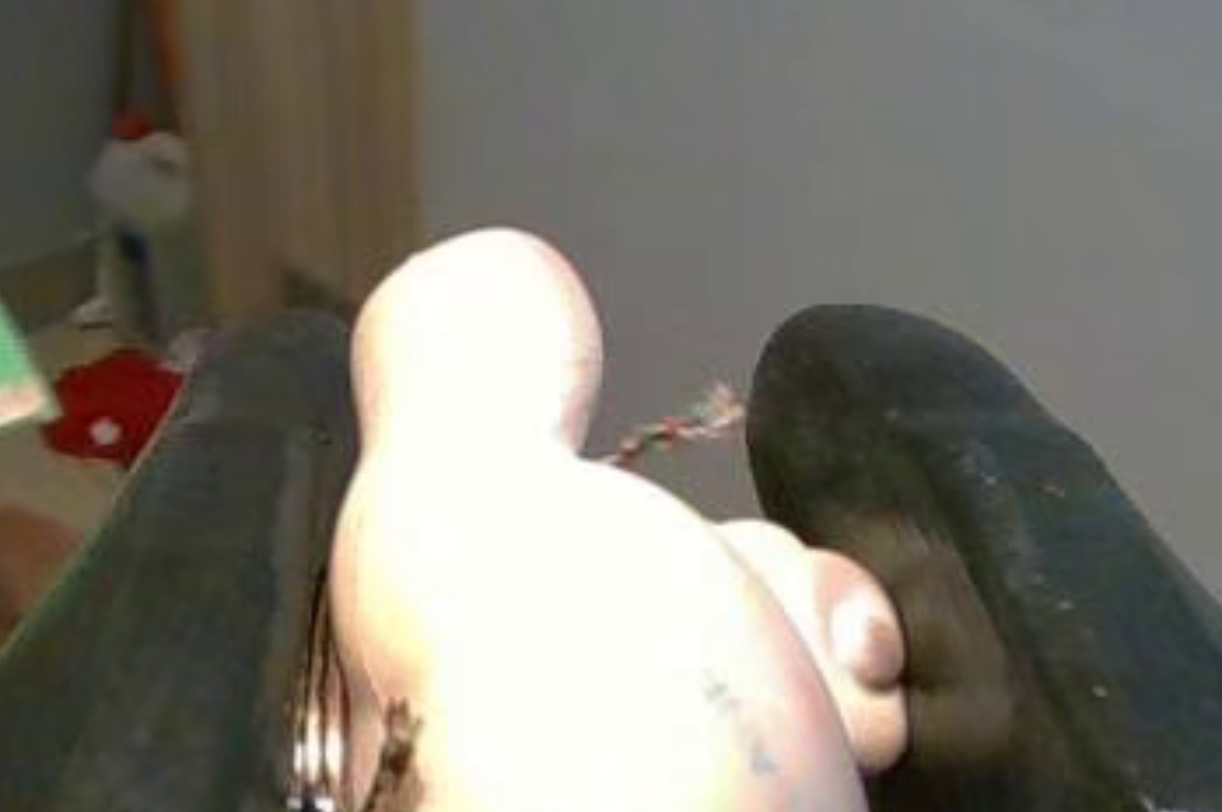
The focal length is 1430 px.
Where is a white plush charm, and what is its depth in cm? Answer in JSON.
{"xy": [625, 701], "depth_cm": 6.0}
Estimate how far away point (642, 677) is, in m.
0.061
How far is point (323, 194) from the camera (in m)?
1.170
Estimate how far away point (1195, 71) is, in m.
0.489
